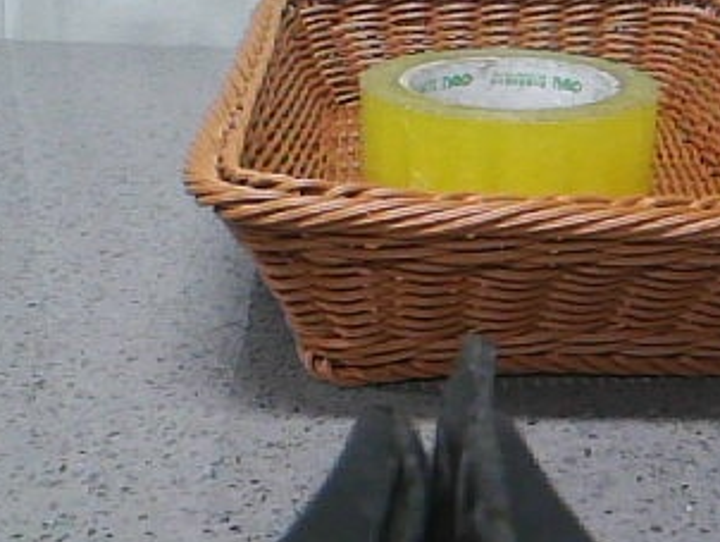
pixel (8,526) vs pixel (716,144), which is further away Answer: pixel (716,144)
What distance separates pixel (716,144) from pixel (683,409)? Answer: 21.5 centimetres
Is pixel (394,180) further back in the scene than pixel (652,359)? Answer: yes
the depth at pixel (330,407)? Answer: 33.5 centimetres
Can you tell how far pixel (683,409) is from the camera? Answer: 33.4 centimetres
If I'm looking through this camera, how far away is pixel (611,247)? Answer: 29.7 centimetres
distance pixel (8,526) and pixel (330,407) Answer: 9.2 centimetres
